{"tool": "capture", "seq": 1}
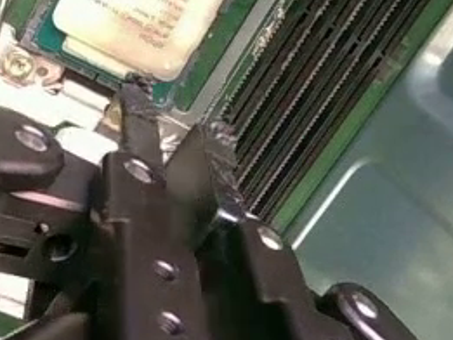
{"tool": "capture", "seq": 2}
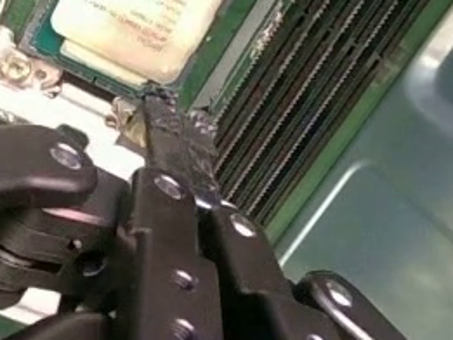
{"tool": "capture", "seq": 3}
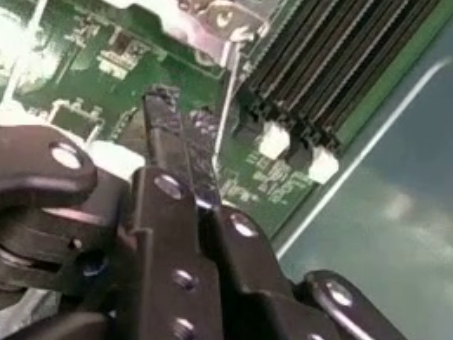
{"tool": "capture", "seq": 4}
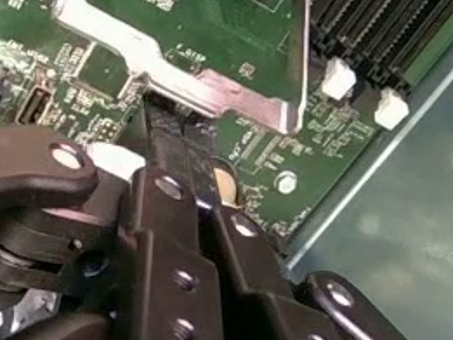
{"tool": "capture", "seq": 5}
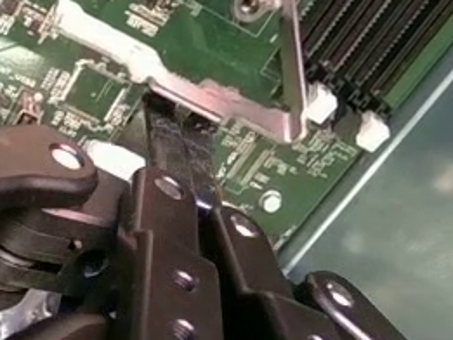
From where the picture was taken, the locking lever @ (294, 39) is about 20.0 centimetres away.
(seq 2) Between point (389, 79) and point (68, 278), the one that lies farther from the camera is point (389, 79).
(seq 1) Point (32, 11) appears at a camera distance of 19.6 centimetres.
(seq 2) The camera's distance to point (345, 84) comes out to 23.5 centimetres.
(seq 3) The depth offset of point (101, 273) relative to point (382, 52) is -12.2 centimetres.
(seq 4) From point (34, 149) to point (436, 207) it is 13.2 centimetres.
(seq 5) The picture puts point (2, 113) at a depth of 20.3 centimetres.
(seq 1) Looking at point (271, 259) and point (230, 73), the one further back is point (230, 73).
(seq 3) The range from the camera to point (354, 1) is 22.2 centimetres.
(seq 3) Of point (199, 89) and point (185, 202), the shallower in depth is point (185, 202).
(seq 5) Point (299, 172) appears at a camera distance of 23.7 centimetres.
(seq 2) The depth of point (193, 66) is 21.9 centimetres.
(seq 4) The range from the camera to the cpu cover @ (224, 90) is 17.8 centimetres.
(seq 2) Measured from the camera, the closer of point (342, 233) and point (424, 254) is point (424, 254).
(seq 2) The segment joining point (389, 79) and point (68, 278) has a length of 15.7 centimetres.
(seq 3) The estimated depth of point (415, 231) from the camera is 21.3 centimetres.
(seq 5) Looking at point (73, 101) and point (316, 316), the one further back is point (73, 101).
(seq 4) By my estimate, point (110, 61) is 20.2 centimetres from the camera.
